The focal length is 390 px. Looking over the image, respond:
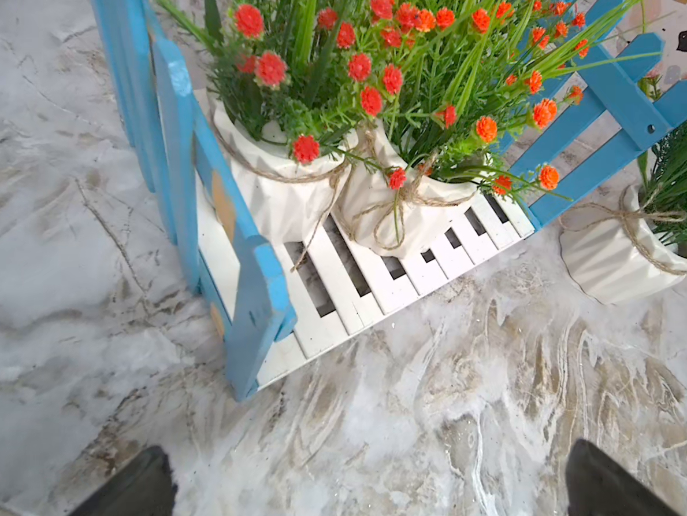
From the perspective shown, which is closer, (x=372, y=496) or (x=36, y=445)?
(x=36, y=445)

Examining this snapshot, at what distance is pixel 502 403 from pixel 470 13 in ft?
0.808

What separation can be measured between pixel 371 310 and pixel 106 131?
0.224 m

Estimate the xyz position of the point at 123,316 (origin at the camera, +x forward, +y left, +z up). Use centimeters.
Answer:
(24.4, 13.0, -3.2)

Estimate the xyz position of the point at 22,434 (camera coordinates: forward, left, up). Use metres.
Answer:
(0.211, 0.161, -0.083)

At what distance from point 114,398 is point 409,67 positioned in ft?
0.735

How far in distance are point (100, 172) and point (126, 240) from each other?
5.2cm

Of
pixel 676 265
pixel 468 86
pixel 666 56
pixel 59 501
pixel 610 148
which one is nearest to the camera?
pixel 468 86

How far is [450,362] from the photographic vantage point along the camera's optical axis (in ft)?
0.950

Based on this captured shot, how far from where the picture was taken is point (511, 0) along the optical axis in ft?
0.659

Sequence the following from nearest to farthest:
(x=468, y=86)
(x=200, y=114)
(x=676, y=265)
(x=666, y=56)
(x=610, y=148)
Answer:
(x=200, y=114) → (x=468, y=86) → (x=610, y=148) → (x=676, y=265) → (x=666, y=56)

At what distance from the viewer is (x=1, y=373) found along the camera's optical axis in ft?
0.718

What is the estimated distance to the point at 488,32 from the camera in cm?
14.5

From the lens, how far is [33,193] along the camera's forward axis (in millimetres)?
258

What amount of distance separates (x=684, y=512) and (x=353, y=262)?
0.319 m

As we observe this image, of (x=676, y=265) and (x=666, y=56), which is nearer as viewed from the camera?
(x=676, y=265)

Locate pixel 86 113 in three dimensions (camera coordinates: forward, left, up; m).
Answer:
(0.289, 0.183, 0.097)

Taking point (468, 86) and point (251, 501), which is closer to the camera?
point (468, 86)

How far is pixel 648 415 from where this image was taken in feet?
1.048

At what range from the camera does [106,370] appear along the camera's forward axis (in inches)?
9.09

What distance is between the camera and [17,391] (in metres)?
0.218

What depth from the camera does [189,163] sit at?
0.502 ft

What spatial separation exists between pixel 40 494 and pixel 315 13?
0.250 metres
